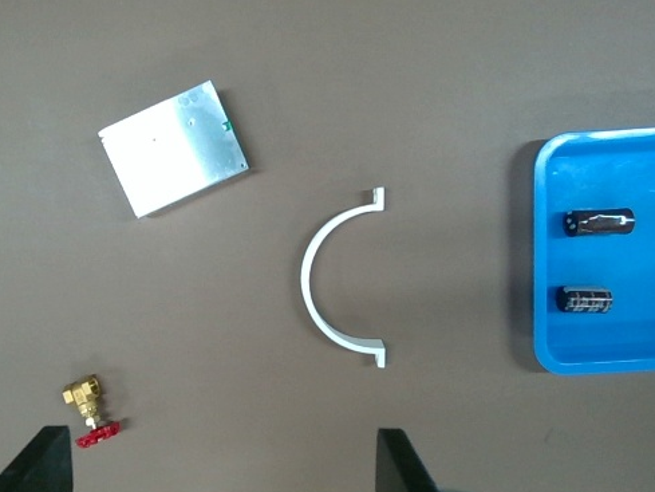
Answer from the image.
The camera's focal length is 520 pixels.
Q1. What is the remaining forward travel for the fingers to reach the curved bracket at (360, 345)?
A1. 16.2 inches

Q2. How far is the curved bracket at (360, 345) laterally from where the fingertips are?
A2. 5.0 inches to the right

